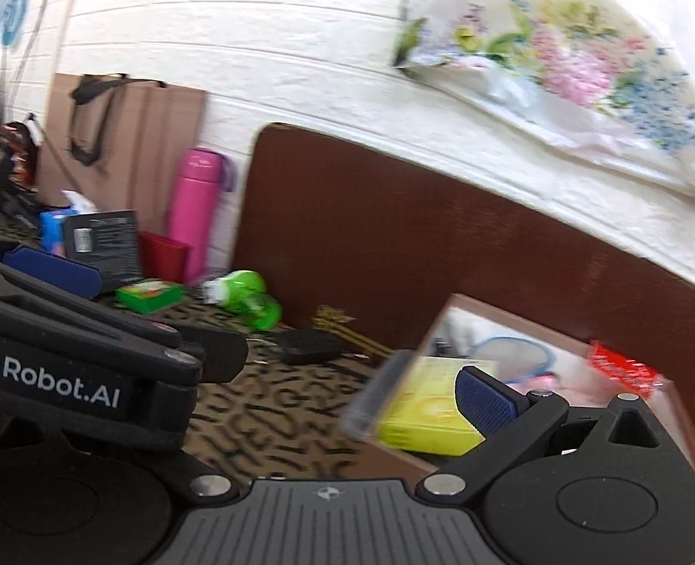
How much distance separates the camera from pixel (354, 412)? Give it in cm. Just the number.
36.6
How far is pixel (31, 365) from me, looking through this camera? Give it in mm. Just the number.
56
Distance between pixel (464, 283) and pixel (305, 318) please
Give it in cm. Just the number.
21.9
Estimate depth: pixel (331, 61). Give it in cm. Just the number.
45.3
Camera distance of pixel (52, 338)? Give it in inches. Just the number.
2.3
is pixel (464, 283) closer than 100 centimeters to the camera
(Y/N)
Y
